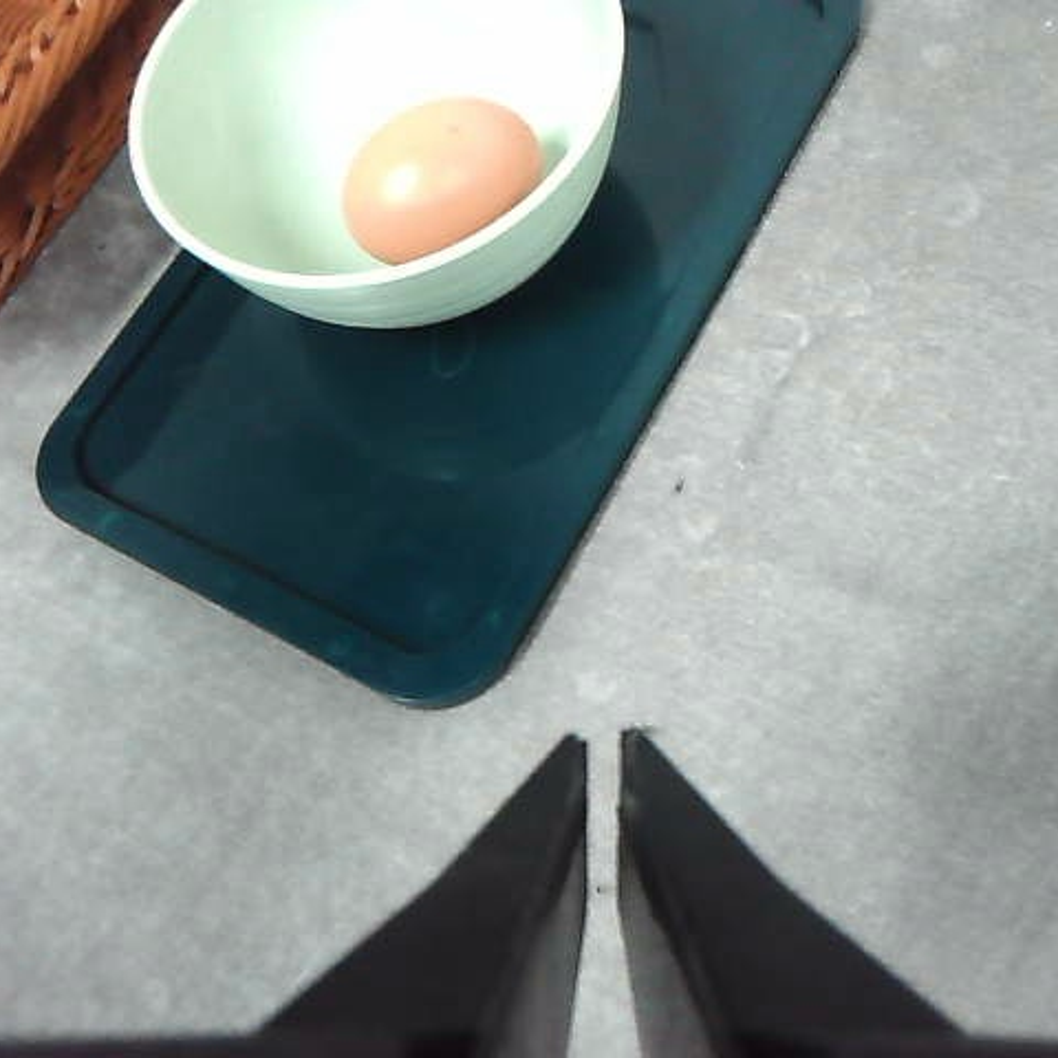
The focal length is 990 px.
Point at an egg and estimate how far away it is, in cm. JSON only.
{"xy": [439, 179], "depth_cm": 26.5}
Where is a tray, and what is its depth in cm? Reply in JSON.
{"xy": [426, 439], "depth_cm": 28.8}
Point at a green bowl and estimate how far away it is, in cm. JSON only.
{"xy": [294, 243], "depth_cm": 29.6}
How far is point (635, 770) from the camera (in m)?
0.112
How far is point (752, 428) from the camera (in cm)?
27.8
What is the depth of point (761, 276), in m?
0.295
